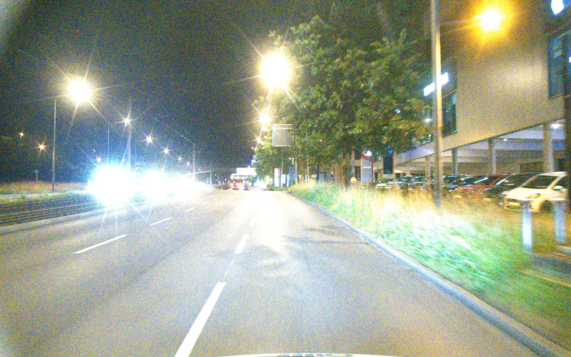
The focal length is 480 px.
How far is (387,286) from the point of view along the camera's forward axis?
22.5ft

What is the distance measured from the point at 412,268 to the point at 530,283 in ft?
9.37

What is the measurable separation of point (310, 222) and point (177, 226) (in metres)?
4.80

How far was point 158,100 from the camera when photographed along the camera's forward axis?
36658 millimetres

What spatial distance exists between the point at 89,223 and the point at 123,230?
7.59 ft

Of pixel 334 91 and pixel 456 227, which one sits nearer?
pixel 456 227

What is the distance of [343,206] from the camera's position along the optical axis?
67.9 feet

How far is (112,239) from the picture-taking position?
459 inches

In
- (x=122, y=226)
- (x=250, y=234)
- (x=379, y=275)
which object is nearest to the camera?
(x=379, y=275)

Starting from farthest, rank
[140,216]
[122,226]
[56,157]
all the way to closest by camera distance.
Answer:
[56,157], [140,216], [122,226]

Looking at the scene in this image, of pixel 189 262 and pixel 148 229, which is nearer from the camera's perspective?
pixel 189 262

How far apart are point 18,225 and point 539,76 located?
24.0 m

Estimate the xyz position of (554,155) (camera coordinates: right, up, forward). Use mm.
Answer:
(13425, 983, 24385)

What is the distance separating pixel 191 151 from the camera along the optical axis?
7927 centimetres

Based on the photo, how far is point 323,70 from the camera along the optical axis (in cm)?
2493

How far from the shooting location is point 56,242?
1107cm

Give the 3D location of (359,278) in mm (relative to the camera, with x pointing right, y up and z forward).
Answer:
(1076, -1523, 7427)

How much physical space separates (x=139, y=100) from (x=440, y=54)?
28.9m

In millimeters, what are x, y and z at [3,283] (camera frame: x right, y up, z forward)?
(-4100, -1468, 6869)

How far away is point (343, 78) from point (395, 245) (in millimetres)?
13873

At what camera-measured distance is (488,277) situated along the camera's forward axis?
6221 mm

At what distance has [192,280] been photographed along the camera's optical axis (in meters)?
7.15

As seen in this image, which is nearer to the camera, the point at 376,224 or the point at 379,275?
the point at 379,275
